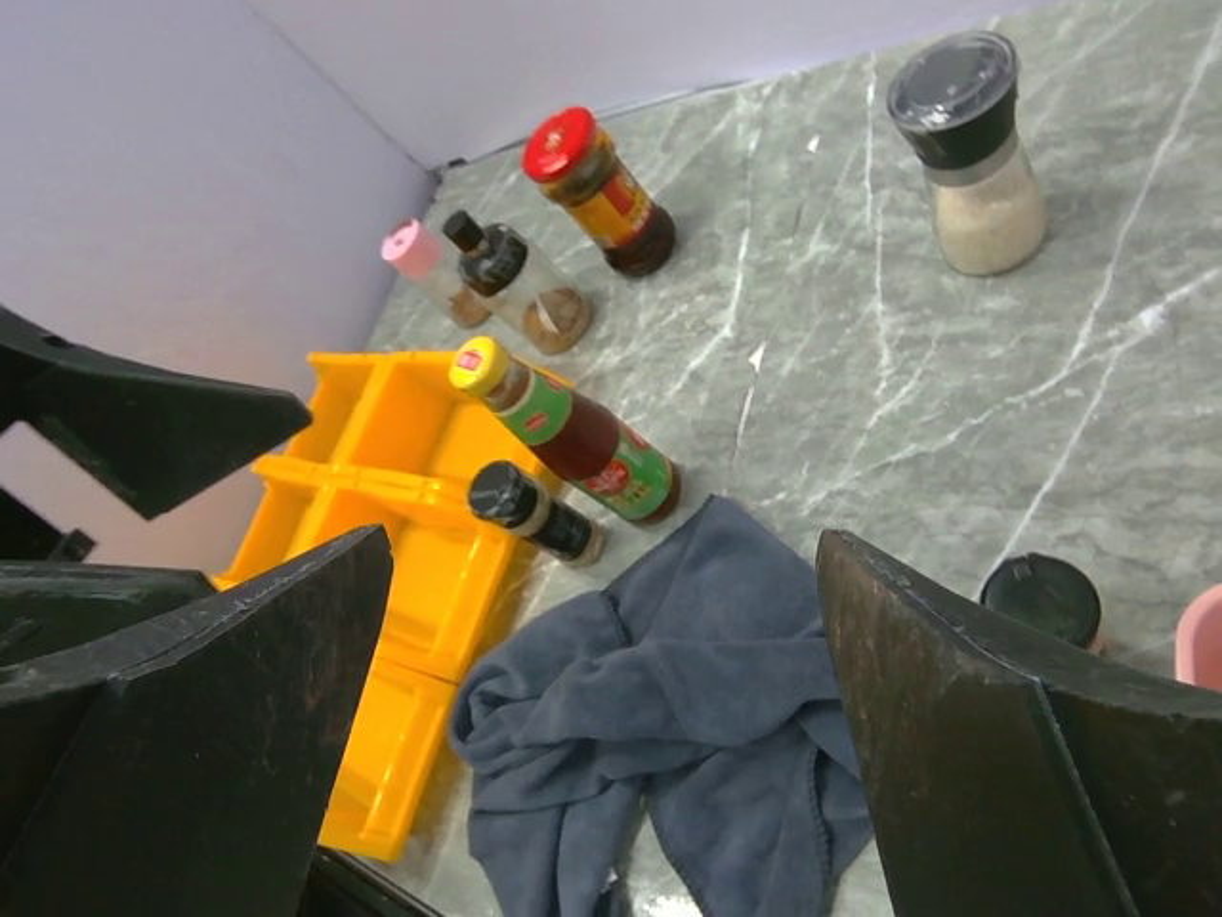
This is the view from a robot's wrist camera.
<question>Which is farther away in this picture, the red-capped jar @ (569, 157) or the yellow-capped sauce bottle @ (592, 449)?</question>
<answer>the red-capped jar</answer>
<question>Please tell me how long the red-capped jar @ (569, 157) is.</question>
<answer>14.4 cm</answer>
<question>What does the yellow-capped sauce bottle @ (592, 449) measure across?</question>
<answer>4.5 cm</answer>
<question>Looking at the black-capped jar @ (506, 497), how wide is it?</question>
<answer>3.4 cm</answer>
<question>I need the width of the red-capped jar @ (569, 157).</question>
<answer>5.4 cm</answer>
